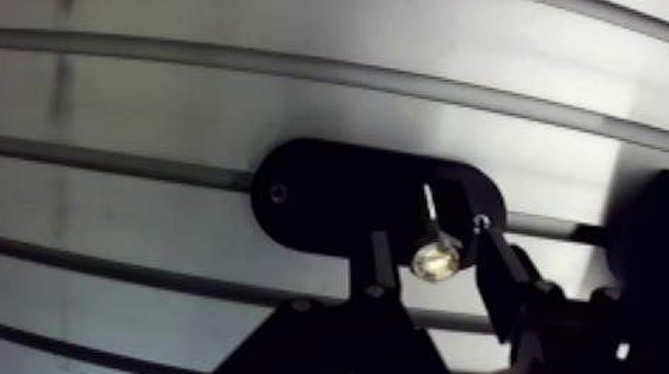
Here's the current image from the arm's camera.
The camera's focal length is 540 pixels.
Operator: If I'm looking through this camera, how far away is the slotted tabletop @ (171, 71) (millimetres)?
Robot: 211 mm
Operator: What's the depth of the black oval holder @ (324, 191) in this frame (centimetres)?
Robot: 21.2 cm
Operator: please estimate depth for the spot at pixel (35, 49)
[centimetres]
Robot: 21.0 cm
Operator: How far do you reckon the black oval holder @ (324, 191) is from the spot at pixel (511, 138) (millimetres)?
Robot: 81 mm
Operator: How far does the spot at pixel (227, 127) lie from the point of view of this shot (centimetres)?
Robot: 21.7 cm
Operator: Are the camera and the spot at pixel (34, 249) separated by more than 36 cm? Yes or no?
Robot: no
